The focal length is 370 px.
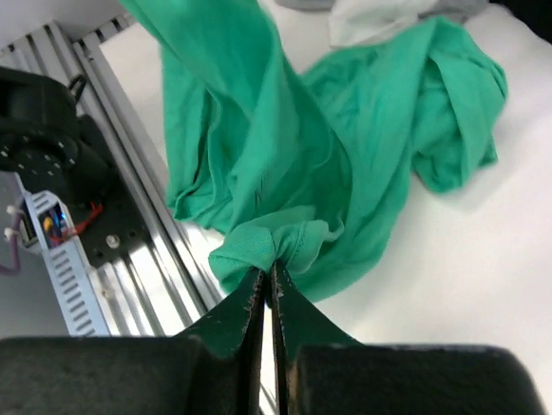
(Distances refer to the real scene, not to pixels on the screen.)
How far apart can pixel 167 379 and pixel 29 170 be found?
0.366 metres

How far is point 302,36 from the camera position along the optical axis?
0.466 m

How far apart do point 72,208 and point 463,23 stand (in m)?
0.493

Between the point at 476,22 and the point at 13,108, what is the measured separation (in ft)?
1.576

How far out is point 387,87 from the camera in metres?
0.326

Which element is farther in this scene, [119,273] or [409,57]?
[119,273]

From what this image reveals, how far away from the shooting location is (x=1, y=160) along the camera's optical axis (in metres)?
0.308

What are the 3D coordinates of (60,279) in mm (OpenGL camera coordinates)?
(-234, -78, -398)

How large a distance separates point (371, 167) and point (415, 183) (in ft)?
0.258

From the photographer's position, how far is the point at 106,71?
51.3 cm

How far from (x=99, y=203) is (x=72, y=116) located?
103 mm

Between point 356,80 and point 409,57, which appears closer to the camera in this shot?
point 409,57

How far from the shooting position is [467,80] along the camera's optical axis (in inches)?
11.94

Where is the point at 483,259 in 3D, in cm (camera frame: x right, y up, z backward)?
(18.6, -4.7, -33.1)

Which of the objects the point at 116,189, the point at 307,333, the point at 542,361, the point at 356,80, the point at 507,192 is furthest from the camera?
the point at 116,189

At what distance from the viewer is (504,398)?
3.1 cm

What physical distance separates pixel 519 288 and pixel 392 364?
0.352 metres

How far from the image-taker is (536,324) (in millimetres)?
304

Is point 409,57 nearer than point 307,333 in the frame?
No

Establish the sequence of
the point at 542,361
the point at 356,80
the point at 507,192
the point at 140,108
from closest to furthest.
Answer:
the point at 542,361 < the point at 507,192 < the point at 356,80 < the point at 140,108

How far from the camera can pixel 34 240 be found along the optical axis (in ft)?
1.395

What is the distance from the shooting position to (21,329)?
0.387 m

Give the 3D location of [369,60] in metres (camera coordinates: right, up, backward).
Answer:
(0.099, 0.156, -0.399)
